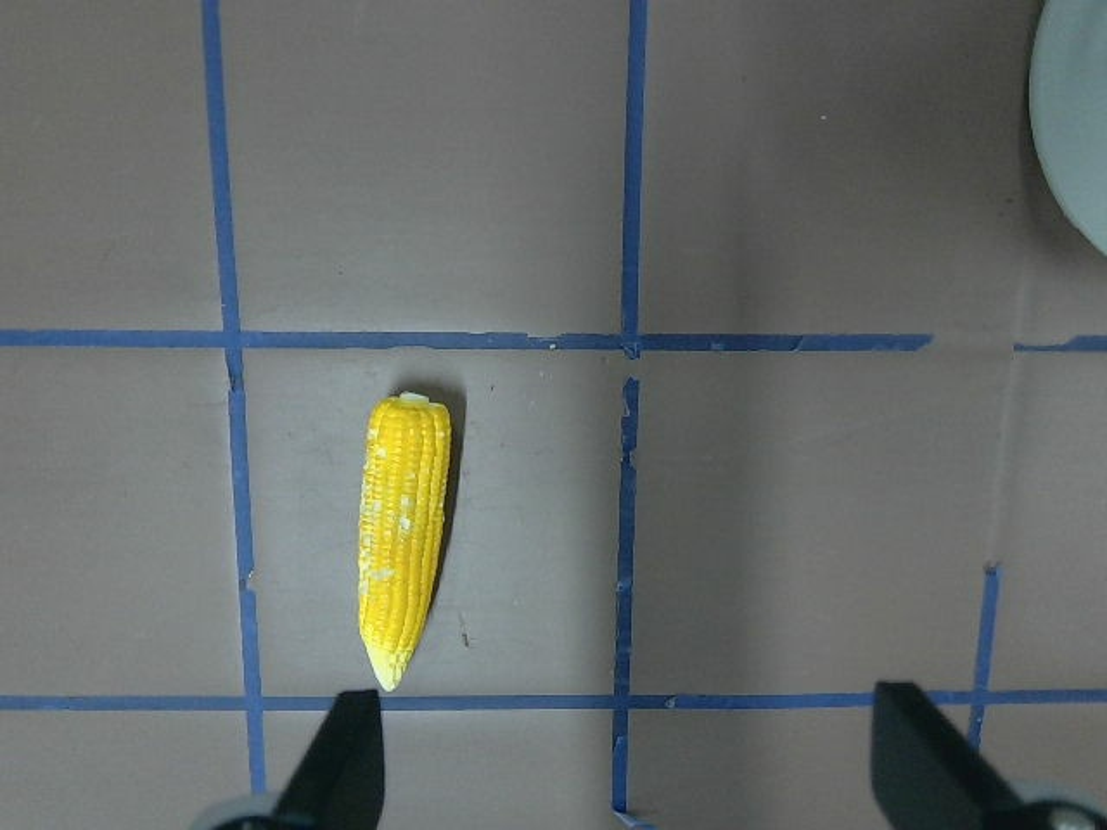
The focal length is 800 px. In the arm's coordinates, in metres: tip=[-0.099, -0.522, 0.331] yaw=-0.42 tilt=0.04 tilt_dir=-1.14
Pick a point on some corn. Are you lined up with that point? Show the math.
Corn: at (409, 427)
Spot straight below the gripper: (564, 434)
Offset right in the image ≈ -0.088 m
Offset up in the image ≈ 0.013 m
Image right, in the arm's axes = (cos(yaw), sin(yaw)) = (cos(-0.42), sin(-0.42)) = (0.913, -0.408)
Image up, in the arm's axes = (-sin(yaw), cos(yaw)) = (0.408, 0.913)
Move = offset right * image right + offset up * image up = -0.088 * (0.913, -0.408) + 0.013 * (0.408, 0.913) = (-0.075, 0.048) m
New position = tip + move = (-0.099, -0.522) + (-0.075, 0.048) = (-0.174, -0.474) m
Length of the move = sqrt((-0.075)^2 + 0.048^2) = 0.089 m
Lined up (within 0.02 m)? 0.089 >= 0.02, so no
